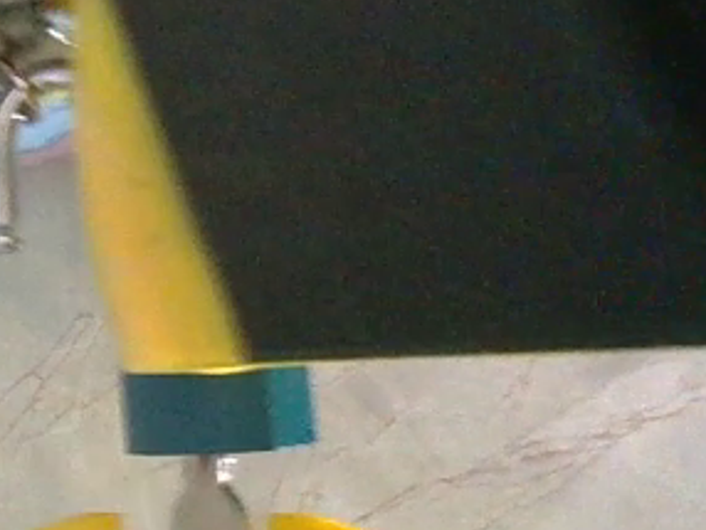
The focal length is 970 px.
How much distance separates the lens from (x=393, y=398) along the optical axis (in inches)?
6.91

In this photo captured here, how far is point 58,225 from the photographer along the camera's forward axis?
15.6cm

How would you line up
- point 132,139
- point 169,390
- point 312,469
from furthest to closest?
point 312,469, point 169,390, point 132,139

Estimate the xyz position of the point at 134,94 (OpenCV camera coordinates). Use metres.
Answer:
(-0.017, -0.013, 0.073)

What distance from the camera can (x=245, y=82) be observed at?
0.217ft

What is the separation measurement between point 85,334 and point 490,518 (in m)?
0.077

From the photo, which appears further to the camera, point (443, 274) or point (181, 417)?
point (181, 417)

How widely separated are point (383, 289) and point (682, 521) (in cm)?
15.4

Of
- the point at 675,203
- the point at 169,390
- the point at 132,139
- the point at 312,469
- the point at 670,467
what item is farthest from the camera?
the point at 670,467

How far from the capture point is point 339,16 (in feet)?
0.200

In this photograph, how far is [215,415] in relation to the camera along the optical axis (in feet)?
0.311

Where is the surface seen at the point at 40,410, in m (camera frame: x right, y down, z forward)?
(-0.048, 0.023, 0.146)

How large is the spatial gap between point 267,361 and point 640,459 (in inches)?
5.67

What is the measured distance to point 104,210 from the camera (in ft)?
0.247

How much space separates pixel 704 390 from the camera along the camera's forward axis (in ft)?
0.683

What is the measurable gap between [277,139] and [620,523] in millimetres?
146

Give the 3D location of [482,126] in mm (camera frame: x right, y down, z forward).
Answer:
(7, -8, 56)

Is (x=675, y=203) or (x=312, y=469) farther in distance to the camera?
(x=312, y=469)

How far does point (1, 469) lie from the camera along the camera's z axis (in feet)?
0.463

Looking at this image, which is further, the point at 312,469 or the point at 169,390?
the point at 312,469

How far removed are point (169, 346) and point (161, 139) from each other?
16 millimetres

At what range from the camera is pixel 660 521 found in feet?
0.634
